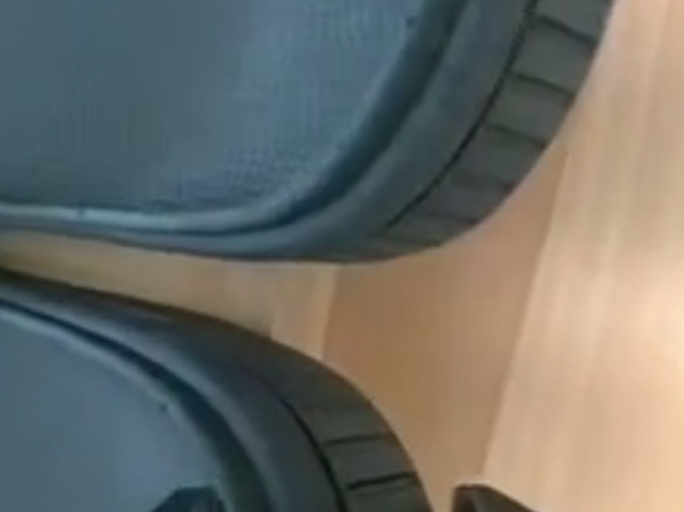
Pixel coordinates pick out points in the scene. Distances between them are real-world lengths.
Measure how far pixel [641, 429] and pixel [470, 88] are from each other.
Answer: 78 mm
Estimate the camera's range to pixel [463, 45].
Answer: 84 mm
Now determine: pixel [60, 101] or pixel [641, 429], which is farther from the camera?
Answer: Pixel [641, 429]
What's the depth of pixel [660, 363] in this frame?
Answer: 146 mm
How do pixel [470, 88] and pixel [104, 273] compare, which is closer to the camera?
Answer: Pixel [470, 88]
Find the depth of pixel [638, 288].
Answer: 148 mm
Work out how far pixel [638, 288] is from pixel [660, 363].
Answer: 11 mm
